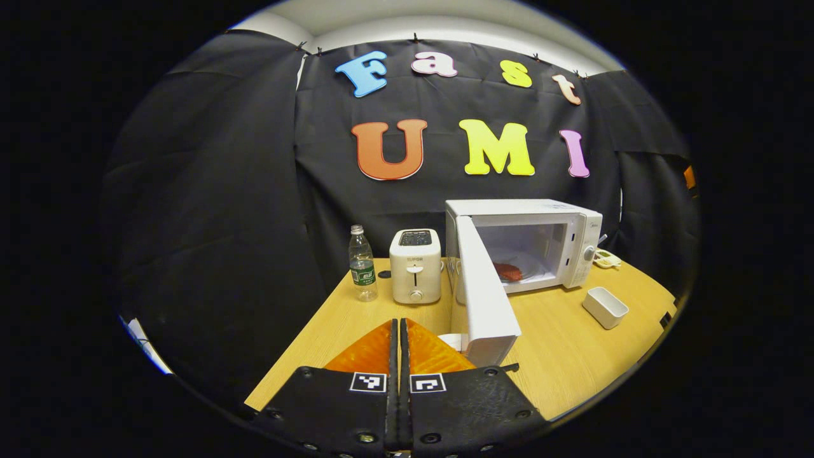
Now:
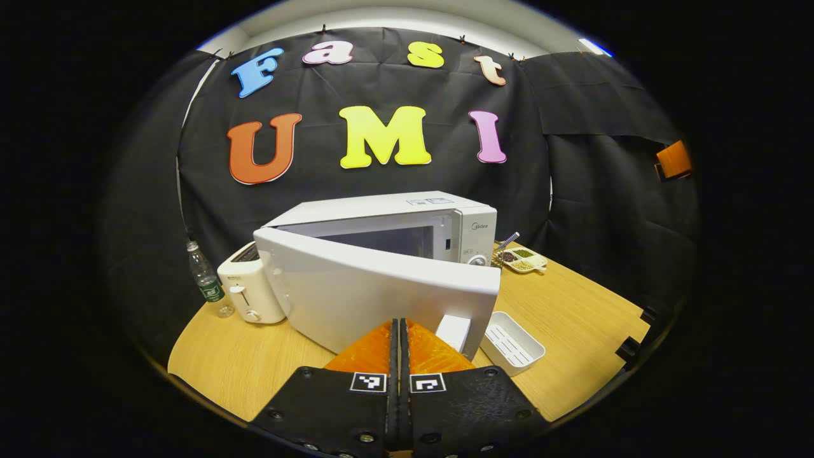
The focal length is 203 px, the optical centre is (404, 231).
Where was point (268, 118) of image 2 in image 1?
[394, 121]
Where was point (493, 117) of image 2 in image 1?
[578, 136]
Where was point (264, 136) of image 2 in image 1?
[392, 137]
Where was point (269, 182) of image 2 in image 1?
[400, 179]
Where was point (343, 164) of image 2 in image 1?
[467, 170]
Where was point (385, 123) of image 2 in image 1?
[498, 137]
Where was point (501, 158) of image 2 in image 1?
[586, 173]
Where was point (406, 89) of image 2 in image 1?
[509, 107]
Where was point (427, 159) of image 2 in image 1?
[532, 171]
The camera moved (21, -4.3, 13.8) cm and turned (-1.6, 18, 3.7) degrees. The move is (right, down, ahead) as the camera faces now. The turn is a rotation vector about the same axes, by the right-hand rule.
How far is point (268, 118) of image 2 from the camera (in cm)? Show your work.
In image 1: (394, 121)
Lens distortion: too large to triangulate
Depth: about 51.7 cm
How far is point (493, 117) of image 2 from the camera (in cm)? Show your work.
In image 1: (578, 136)
Lens distortion: too large to triangulate
Depth: about 73.4 cm
